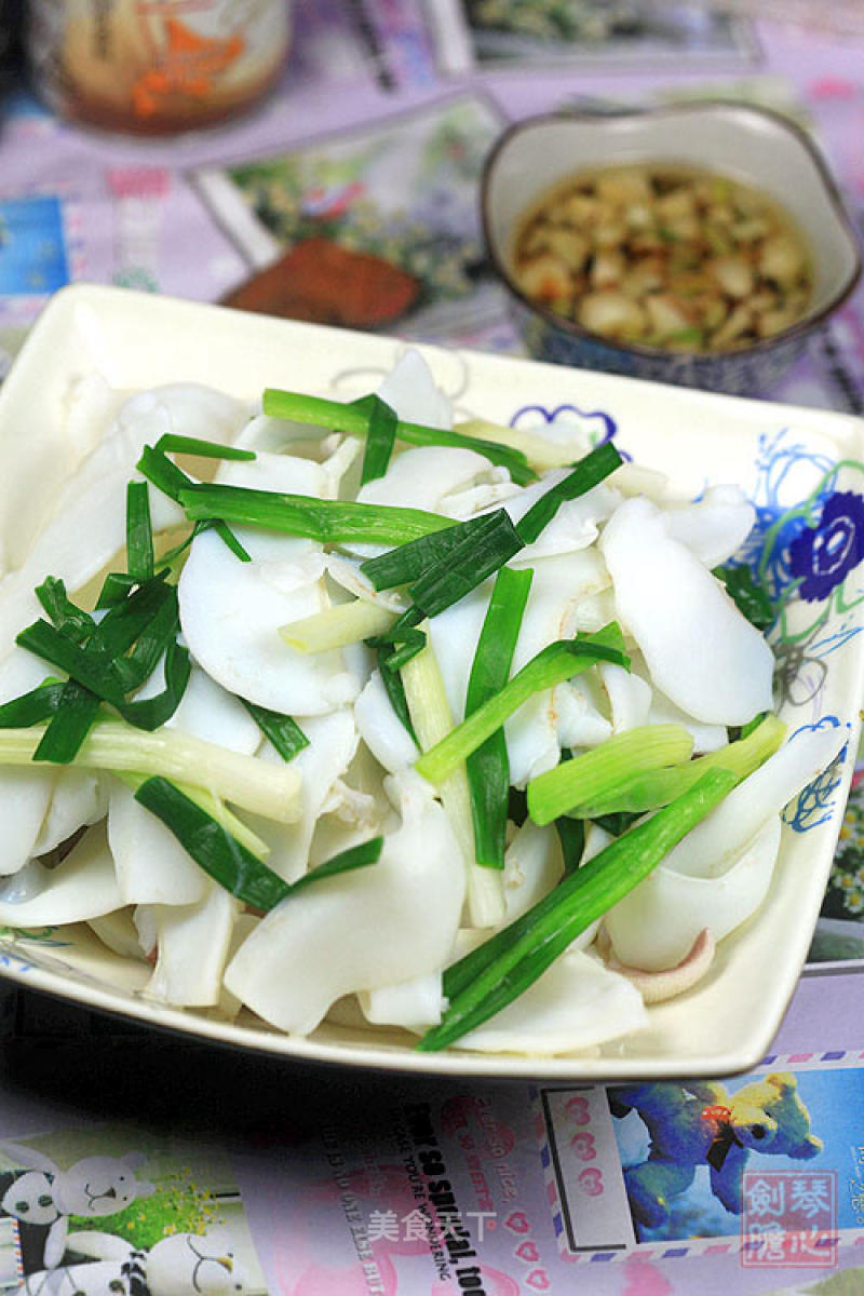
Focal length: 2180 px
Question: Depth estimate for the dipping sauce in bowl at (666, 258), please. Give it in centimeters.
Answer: It's about 59.1 cm away.

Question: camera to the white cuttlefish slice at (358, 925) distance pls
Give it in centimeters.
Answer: It's about 35.7 cm away.

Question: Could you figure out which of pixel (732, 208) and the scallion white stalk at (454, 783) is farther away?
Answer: Farther: pixel (732, 208)

